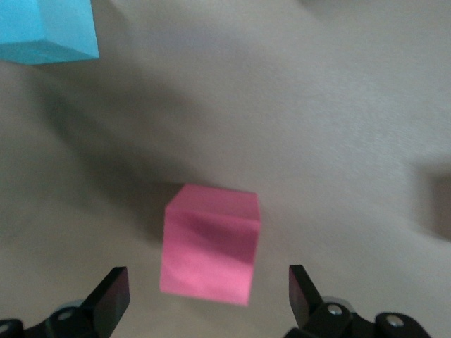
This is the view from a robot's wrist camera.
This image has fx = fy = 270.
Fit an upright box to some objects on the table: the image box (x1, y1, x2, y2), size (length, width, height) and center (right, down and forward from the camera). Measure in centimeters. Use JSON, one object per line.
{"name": "pink cube", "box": [160, 184, 261, 306], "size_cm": [5.8, 5.6, 6.2], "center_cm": [-0.8, 4.8, 19.6]}

